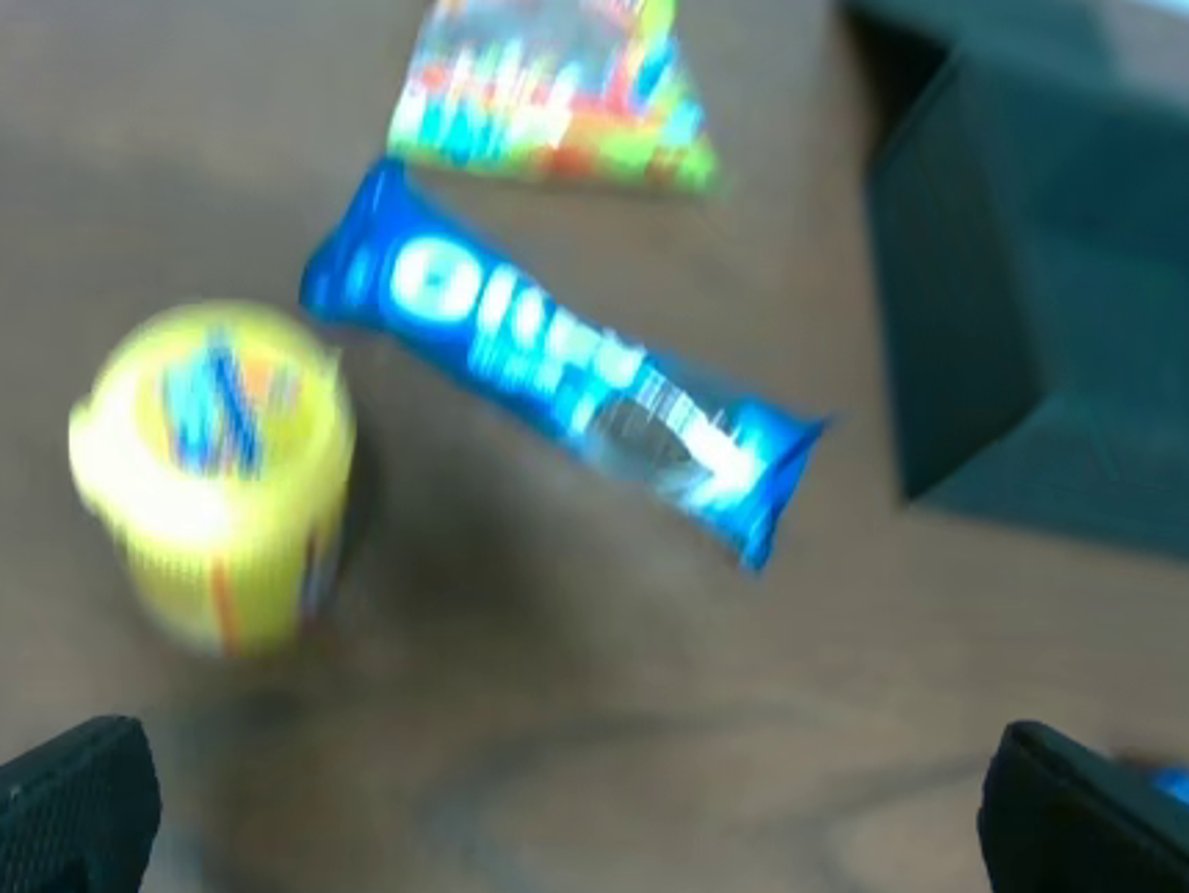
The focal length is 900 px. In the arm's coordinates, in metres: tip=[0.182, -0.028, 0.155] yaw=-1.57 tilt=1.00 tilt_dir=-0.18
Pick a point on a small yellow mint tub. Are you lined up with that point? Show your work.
Small yellow mint tub: pixel (214, 416)
Spot straight below the gripper: (386, 885)
Gap right in the picture ≈ -0.054 m
Gap up in the picture ≈ 0.081 m
Picture right, in the arm's axes = (cos(yaw), sin(yaw)) = (cos(-1.57), sin(-1.57)) = (0.001, -1.000)
Picture up, in the arm's axes = (-sin(yaw), cos(yaw)) = (1.000, 0.001)
Move = gap right × picture right + gap up × picture up = -0.054 × (0.001, -1.000) + 0.081 × (1.000, 0.001) = (0.081, 0.054) m
Target = tip + move = (0.182, -0.028) + (0.081, 0.054) = (0.263, 0.026) m
Length of the move = √(0.081² + 0.054²) = 0.097 m
Lined up (within 0.02 m)? 0.097 ≥ 0.02, so no
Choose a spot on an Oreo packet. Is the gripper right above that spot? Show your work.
Oreo packet: pixel (405, 277)
Spot straight below the gripper: (386, 885)
Gap right in the picture ≈ -0.016 m, ignoring height (the point only appears right of the landing spot because of the viewpoint)
Gap up in the picture ≈ 0.174 m
Picture right, in the arm's axes = (cos(yaw), sin(yaw)) = (cos(-1.57), sin(-1.57)) = (0.001, -1.000)
Picture up, in the arm's axes = (-sin(yaw), cos(yaw)) = (1.000, 0.001)
Move = gap right × picture right + gap up × picture up = -0.016 × (0.001, -1.000) + 0.174 × (1.000, 0.001) = (0.174, 0.016) m
Target = tip + move = (0.182, -0.028) + (0.174, 0.016) = (0.356, -0.012) m
Length of the move = √(0.174² + 0.016²) = 0.175 m
Lined up (within 0.02 m)? 0.175 ≥ 0.02, so no
